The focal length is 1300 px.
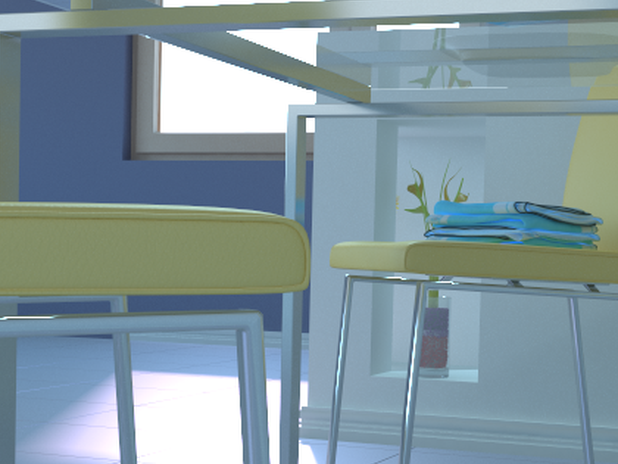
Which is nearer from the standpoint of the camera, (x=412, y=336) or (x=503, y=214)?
(x=412, y=336)

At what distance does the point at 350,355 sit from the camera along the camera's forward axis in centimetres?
252

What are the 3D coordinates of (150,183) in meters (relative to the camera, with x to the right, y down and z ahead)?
(-0.62, -0.19, 5.22)

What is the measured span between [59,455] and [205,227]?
5.54 ft

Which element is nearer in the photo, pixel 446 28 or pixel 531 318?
pixel 446 28

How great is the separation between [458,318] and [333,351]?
0.39 m

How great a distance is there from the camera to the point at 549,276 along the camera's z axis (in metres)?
1.74

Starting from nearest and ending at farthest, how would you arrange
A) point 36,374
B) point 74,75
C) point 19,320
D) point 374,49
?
point 19,320, point 374,49, point 36,374, point 74,75

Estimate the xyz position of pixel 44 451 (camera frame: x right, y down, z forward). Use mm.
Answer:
(-465, 387, 2313)

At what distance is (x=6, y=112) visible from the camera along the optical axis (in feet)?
3.74

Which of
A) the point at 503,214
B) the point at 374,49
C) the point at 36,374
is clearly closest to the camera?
the point at 374,49

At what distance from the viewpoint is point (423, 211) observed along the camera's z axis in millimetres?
2529

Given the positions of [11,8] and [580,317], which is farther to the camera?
[11,8]

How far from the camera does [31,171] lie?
5.43 meters

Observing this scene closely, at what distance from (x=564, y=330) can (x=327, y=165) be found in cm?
56

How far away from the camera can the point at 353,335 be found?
2.52 m

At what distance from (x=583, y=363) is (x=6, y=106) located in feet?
4.11

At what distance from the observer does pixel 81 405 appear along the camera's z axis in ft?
9.85

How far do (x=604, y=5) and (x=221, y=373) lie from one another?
305 cm

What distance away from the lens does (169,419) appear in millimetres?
2796

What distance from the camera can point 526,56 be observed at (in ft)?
4.63

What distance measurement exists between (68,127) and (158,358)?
4.55ft

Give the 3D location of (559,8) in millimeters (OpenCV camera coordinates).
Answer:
(181, -161, 943)
